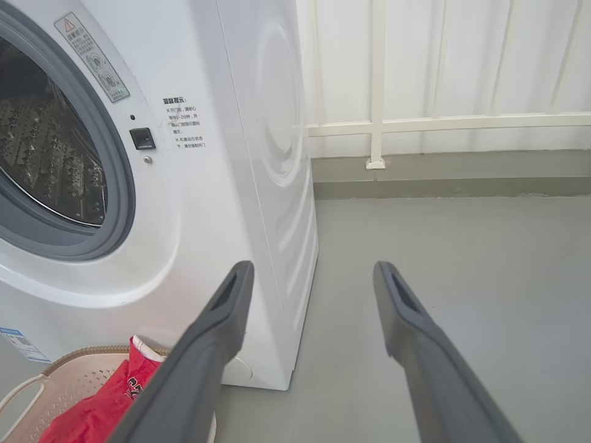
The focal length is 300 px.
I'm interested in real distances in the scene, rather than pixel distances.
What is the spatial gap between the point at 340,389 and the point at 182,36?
0.55 meters

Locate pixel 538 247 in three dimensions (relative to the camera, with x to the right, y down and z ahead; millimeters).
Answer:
(631, 68, 746)

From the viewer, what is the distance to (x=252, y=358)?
0.47 m

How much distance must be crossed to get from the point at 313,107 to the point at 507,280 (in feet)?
2.62

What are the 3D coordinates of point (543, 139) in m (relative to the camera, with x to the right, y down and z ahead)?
(0.942, -0.309, 1.080)

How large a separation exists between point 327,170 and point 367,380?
2.571 feet

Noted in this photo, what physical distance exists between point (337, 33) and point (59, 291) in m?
1.00

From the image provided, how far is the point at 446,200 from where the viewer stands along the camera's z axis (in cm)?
99.8

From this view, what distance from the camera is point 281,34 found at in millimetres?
441

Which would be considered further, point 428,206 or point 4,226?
point 428,206

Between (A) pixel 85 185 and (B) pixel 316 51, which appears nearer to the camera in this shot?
(A) pixel 85 185

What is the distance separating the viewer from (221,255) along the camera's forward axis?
35.8 centimetres

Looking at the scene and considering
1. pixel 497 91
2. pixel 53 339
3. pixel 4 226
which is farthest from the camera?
pixel 497 91

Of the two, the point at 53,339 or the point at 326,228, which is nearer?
the point at 53,339

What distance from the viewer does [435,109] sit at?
101.1 centimetres

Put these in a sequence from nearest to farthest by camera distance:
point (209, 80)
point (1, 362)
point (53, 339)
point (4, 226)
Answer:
point (209, 80), point (4, 226), point (53, 339), point (1, 362)

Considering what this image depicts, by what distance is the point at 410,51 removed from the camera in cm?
96.2

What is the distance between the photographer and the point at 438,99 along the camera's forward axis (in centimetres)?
99.4

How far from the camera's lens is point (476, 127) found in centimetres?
100.3

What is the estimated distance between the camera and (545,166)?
983mm

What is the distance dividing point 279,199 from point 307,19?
2.541 feet

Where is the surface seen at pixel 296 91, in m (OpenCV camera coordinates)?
(0.002, -0.237, 0.546)

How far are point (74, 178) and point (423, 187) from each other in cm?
100.8
